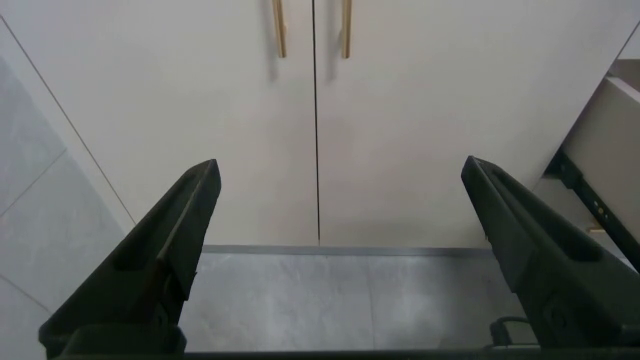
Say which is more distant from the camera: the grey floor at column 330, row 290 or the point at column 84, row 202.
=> the grey floor at column 330, row 290
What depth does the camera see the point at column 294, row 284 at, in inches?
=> 31.0 in
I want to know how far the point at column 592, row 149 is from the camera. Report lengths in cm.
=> 49.3 cm
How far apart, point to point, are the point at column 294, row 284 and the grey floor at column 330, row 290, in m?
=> 0.088 m
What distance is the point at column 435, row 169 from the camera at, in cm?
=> 58.1 cm
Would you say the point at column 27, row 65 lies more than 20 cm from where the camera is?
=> yes
